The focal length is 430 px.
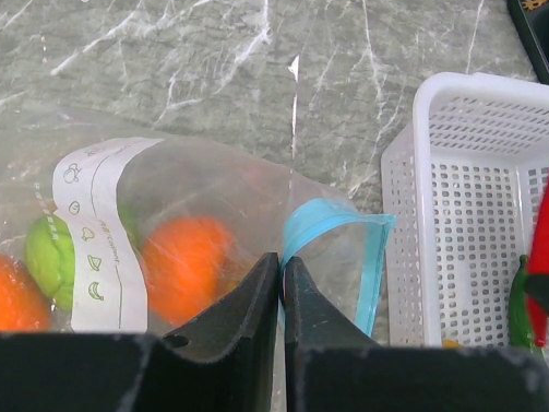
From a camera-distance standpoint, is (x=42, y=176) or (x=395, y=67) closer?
(x=42, y=176)

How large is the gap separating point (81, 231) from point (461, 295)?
358 millimetres

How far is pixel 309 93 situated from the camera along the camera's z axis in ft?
1.301

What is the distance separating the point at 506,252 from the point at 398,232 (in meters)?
0.174

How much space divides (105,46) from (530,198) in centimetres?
45.3

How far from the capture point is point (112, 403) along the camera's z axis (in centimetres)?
3.1

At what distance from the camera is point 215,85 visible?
0.365 metres

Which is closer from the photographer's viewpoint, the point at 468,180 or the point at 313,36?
the point at 313,36

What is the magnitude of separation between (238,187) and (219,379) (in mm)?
311

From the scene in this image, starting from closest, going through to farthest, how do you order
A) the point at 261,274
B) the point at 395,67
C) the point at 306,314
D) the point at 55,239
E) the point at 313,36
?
the point at 306,314, the point at 261,274, the point at 55,239, the point at 313,36, the point at 395,67

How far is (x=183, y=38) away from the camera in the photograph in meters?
0.360

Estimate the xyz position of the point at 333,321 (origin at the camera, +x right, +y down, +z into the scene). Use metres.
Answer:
(0.012, 0.024, 0.087)

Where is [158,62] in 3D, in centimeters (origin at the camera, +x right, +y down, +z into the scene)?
(-9.2, -11.5, 35.0)

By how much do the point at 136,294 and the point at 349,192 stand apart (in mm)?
231

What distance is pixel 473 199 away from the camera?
1.466ft

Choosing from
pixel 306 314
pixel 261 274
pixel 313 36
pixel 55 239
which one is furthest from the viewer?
pixel 313 36

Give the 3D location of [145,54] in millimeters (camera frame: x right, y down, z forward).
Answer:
(-102, -121, 347)

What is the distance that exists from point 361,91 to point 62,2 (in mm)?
263

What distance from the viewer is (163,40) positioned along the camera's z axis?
1.159 feet

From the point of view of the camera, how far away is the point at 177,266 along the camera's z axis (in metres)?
0.268

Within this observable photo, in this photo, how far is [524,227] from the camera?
467 millimetres

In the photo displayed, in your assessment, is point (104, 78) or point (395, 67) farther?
point (395, 67)

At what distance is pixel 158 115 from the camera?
0.345 m
